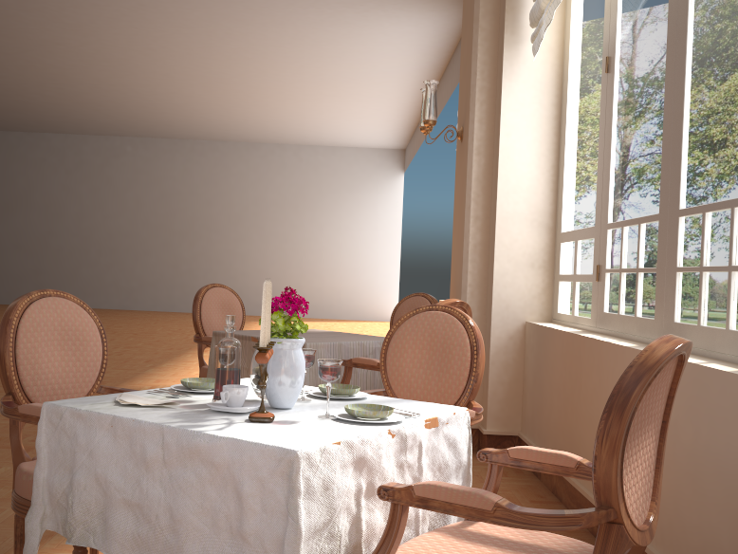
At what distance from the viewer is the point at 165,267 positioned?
1932 centimetres

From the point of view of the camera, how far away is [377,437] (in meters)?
1.85

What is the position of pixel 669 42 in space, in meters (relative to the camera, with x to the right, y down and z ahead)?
(1.16, -0.91, 3.29)

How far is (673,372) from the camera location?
1.74m

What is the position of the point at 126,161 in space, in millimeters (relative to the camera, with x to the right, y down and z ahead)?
(-5604, -2664, 19293)

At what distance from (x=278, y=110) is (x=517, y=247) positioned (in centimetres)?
1122

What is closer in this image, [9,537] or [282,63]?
[9,537]

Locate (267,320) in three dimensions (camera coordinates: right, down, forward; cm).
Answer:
(-23, 10, 190)

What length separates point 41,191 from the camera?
19.2m

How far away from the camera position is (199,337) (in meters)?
5.05

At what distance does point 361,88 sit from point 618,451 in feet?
40.5

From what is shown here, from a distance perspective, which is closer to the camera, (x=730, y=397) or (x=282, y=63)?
(x=730, y=397)

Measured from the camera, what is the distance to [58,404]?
6.53ft

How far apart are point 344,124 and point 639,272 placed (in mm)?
13541

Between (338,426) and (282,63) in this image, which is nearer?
(338,426)

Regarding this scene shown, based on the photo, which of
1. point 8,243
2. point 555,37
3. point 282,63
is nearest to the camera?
point 555,37

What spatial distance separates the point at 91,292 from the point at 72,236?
1.36 meters

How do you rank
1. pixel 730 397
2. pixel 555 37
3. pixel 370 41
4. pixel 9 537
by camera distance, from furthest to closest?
pixel 370 41
pixel 555 37
pixel 9 537
pixel 730 397

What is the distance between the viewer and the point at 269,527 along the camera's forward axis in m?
1.64

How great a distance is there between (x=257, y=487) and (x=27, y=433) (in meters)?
3.75

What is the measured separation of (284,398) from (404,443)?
0.32 m

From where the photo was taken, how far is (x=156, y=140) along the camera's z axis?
63.4 feet

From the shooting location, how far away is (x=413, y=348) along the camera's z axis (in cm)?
292
